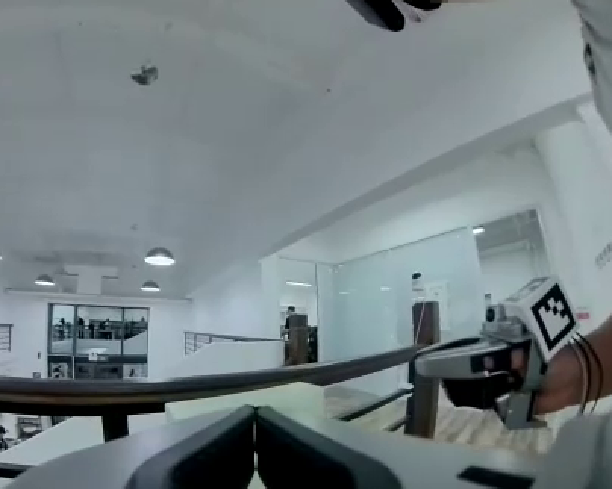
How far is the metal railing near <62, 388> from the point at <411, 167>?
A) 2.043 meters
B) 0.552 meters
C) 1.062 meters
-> A
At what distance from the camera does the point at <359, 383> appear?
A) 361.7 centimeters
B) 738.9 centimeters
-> A
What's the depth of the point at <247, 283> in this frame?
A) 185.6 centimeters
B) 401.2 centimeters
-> B
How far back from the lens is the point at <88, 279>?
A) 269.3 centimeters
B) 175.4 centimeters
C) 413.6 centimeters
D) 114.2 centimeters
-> C
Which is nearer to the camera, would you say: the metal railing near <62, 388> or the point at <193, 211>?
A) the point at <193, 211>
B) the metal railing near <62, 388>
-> B
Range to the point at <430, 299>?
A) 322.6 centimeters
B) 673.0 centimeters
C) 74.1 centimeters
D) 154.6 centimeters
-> A
